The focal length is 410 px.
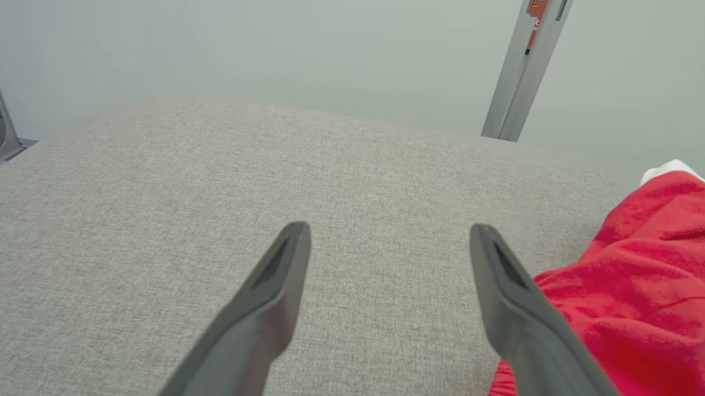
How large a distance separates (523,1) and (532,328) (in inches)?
28.15

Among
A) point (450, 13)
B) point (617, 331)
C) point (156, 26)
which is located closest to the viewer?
point (617, 331)

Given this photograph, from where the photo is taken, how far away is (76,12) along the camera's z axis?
29.34 inches

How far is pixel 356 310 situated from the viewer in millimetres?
228

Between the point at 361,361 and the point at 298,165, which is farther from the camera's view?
the point at 298,165

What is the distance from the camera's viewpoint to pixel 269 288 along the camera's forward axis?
0.269ft

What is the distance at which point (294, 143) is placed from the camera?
38.2 cm

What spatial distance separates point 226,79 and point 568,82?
0.635 m

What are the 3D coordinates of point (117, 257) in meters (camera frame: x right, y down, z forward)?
(-0.143, 0.036, 0.249)

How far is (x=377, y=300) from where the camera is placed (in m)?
0.234

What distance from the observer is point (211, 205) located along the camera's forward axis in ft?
0.966

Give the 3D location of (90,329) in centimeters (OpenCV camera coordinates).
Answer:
(-13.5, 6.8, 20.8)

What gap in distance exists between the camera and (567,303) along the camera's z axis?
201 mm

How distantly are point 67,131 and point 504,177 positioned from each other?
422 mm

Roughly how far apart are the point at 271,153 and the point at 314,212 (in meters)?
0.096

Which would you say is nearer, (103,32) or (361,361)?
(361,361)

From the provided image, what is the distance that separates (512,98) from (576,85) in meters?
0.114

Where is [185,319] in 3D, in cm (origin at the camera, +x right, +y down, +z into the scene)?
(-8.9, 6.5, 21.7)

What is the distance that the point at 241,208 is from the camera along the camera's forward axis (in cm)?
29.3

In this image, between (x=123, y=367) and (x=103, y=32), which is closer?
(x=123, y=367)

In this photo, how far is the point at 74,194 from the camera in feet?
0.978

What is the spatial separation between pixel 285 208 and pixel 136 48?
65.6 centimetres

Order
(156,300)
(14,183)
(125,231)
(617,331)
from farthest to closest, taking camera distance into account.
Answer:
1. (14,183)
2. (125,231)
3. (156,300)
4. (617,331)
